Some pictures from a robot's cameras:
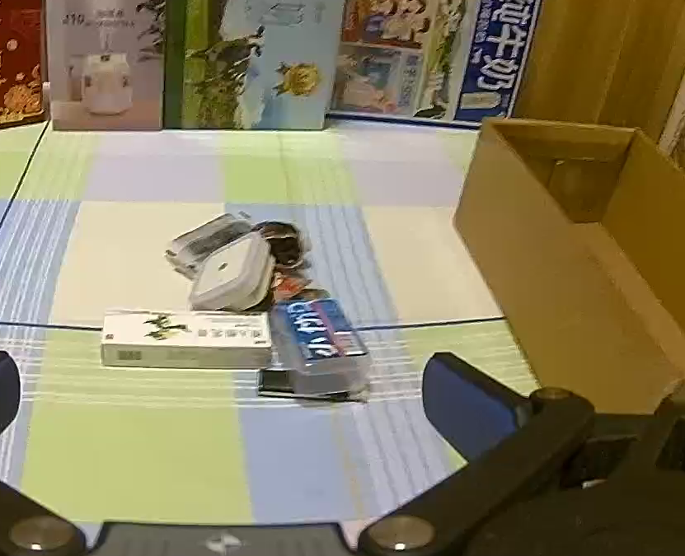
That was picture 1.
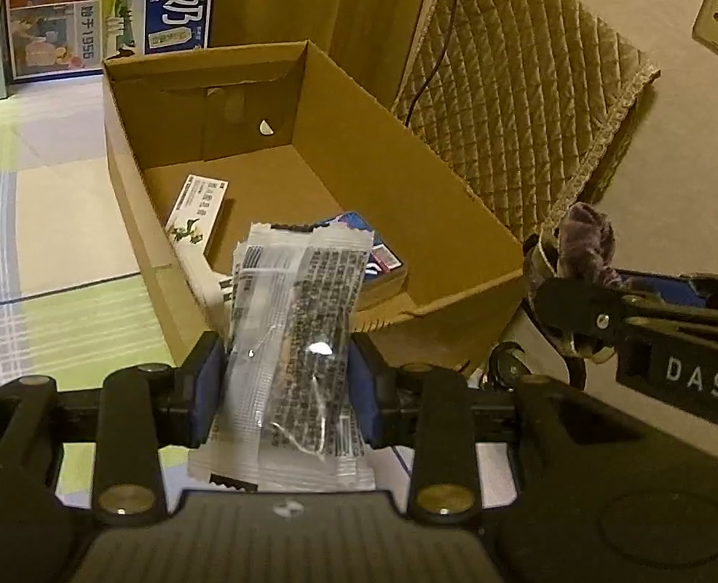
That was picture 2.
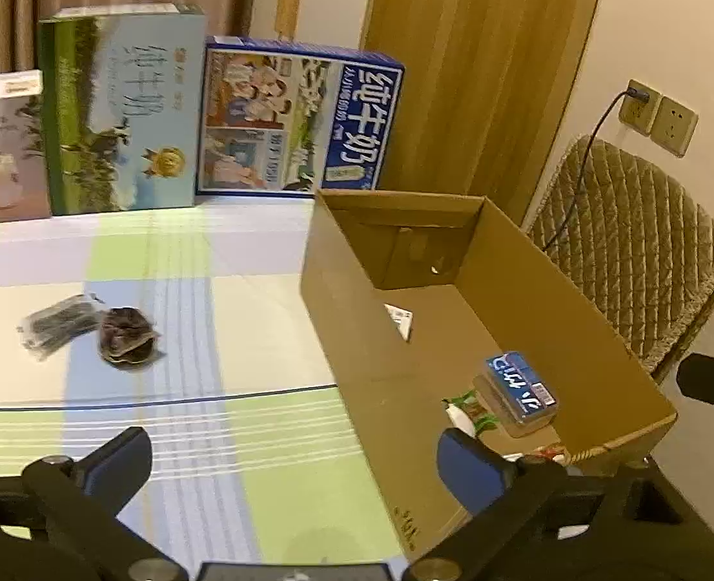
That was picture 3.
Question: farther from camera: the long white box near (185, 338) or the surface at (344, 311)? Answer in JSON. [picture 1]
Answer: {"value": "surface at (344, 311)"}

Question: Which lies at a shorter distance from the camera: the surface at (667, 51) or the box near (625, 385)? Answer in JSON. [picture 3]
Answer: {"value": "box near (625, 385)"}

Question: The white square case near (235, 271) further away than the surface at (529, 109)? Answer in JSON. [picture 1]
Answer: {"value": false}

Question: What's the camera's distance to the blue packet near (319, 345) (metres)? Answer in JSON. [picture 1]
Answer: {"value_m": 0.442}

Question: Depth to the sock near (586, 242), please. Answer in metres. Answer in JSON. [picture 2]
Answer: {"value_m": 0.204}

